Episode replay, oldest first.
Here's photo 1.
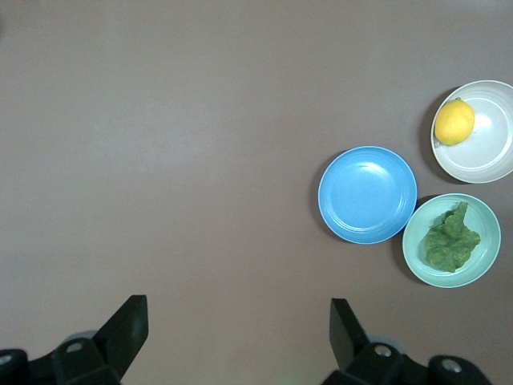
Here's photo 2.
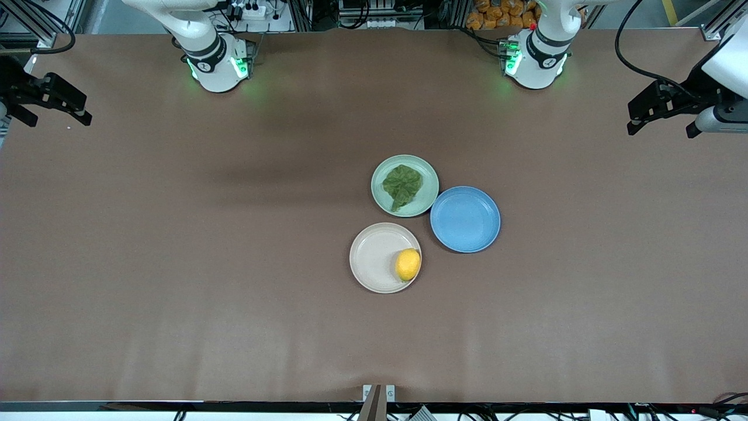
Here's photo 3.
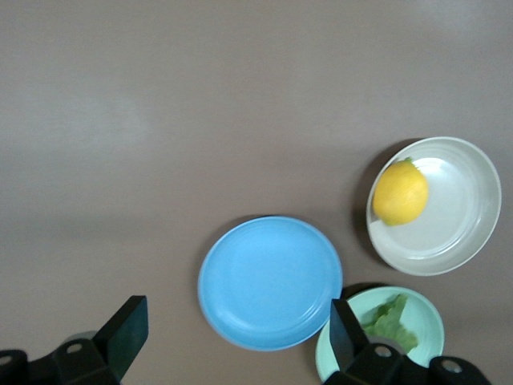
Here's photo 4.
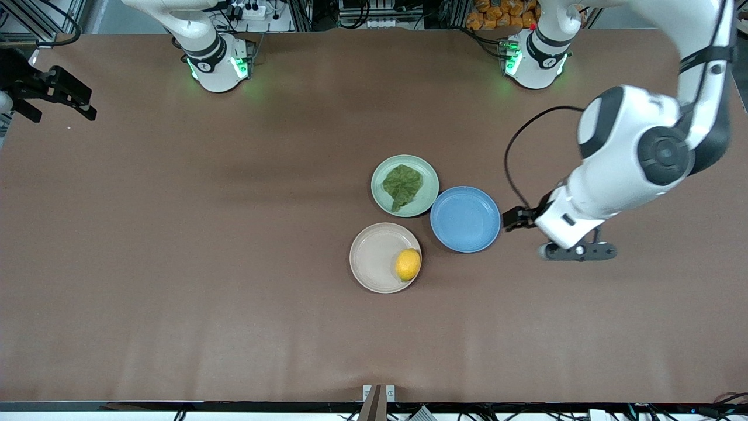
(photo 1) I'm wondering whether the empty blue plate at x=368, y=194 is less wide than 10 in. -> Yep.
